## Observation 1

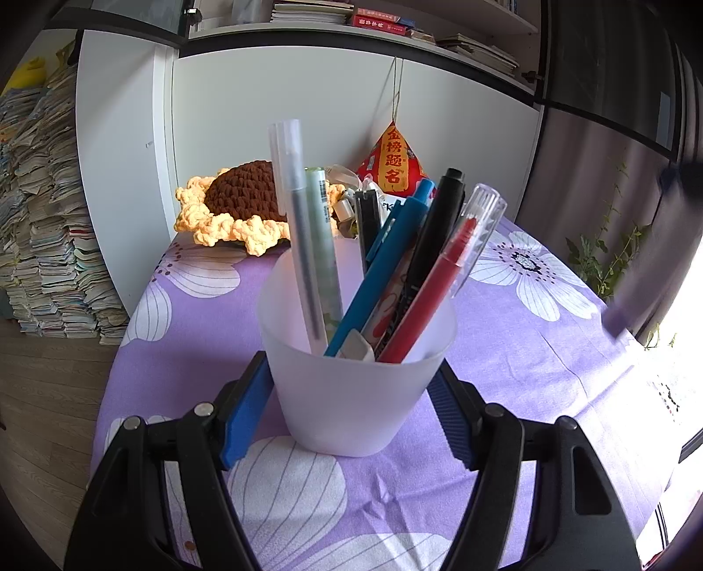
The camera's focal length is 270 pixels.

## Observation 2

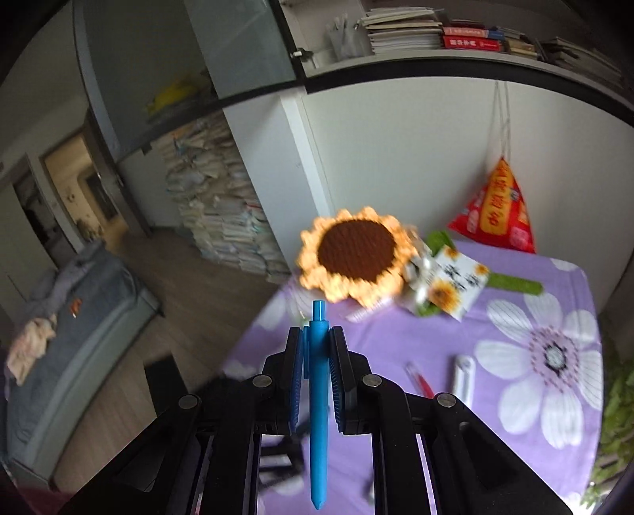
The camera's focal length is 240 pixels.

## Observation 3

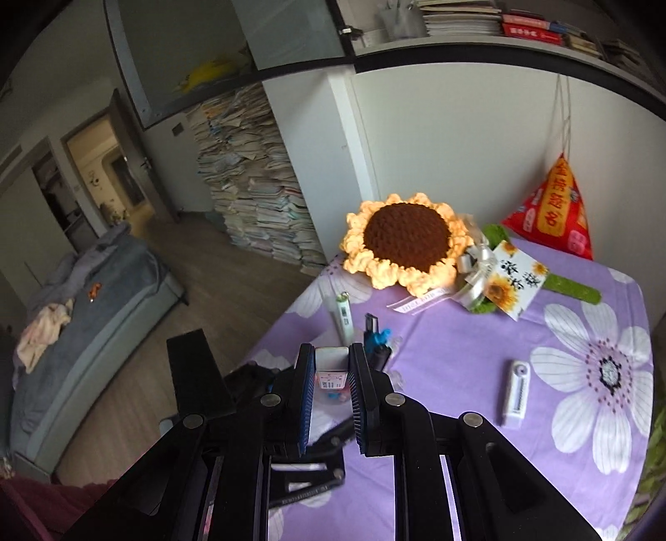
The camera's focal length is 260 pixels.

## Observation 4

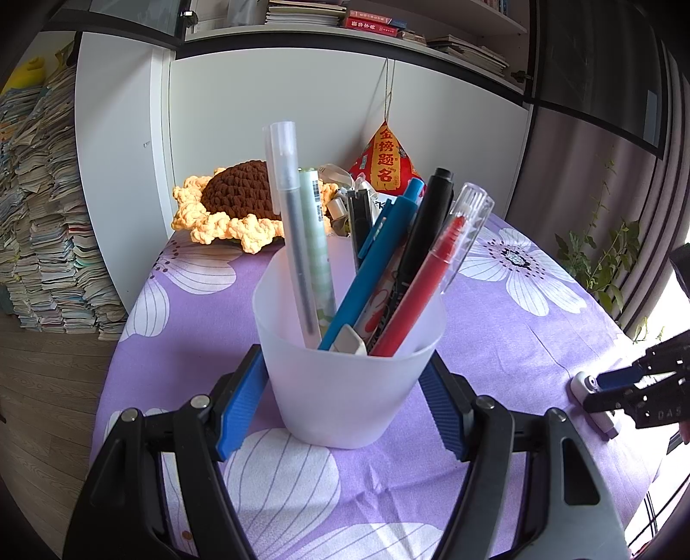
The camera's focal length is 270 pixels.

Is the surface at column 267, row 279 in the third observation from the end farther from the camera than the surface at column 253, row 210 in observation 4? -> yes
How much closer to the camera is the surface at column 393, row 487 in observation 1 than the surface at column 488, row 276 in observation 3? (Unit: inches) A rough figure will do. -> 6 in
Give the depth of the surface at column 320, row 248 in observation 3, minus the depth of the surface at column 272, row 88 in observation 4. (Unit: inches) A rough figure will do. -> 26 in
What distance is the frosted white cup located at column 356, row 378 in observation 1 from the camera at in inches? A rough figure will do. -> 3 in
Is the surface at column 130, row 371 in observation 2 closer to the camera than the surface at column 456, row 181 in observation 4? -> no
